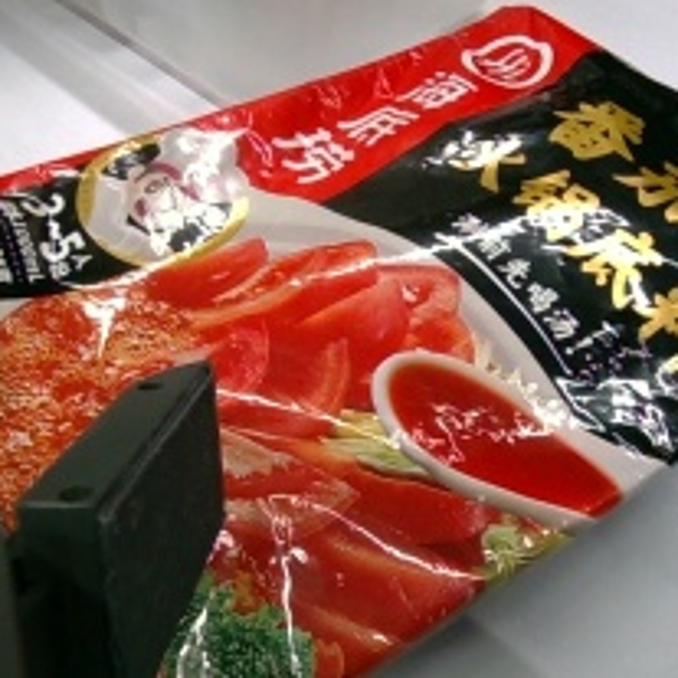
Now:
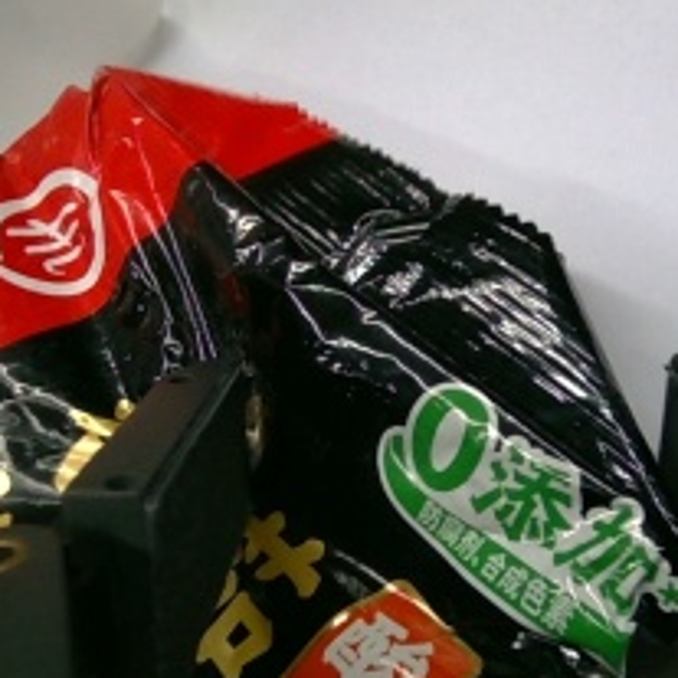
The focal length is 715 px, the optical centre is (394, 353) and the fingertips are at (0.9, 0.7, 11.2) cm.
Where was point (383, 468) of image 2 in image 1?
out of view
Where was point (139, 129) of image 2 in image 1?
[554, 30]
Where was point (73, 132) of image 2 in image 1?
[518, 22]
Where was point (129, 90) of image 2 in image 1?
[545, 14]
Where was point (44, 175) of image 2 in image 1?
[496, 39]
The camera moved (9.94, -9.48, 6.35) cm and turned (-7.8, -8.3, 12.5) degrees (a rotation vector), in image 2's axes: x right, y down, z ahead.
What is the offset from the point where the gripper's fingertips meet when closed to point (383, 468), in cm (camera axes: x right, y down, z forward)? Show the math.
Match in image 1: out of view, so can't triangulate
Estimated depth ≈ 8.1 cm
Right of the camera = (x − centre x) × depth ÷ focal length = (383 − 394) × 8.1 ÷ 715 = -0.1 cm
Down from the camera = (y − centre y) × depth ÷ focal length = (468 − 353) × 8.1 ÷ 715 = 1.3 cm
Offset = (right, down, depth) − fingertips = (-0.1, 1.3, 8.1) − (0.9, 0.7, 11.2) = (-1.0, 0.6, -3.1) cm
Is that point where the fingertips would close? maybe
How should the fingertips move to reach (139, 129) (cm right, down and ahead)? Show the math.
Match in image 1: (554, 30)
Lens distortion: small
With the camera's turn undone = (554, 30) rotated by (7.8, 8.3, -12.5) degrees = (589, -154)
Shift in x = 589 − 139 = 450 px
Pixels from centre = 589 − 394 = 195 px
Depth = (focal length × move right − pixels from centre × move ahead) ÷ shift = (715 × 9.94 − 195 × 6.35) ÷ 450 = (7107.1 − 1238.25) ÷ 450 = 5868.85 ÷ 450 = 13.0 cm
Right of the camera = (x − centre x) × depth ÷ focal length = (139 − 394) × 13.0 ÷ 715 = -4.6 cm
Down from the camera = (y − centre y) × depth ÷ focal length = (129 − 353) × 13.0 ÷ 715 = -4.1 cm
Offset = (right, down, depth) − fingertips = (-4.6, -4.1, 13.0) − (0.9, 0.7, 11.2) = (-5.5, -4.8, 1.8) cm
Is that point where the fingertips would close? no
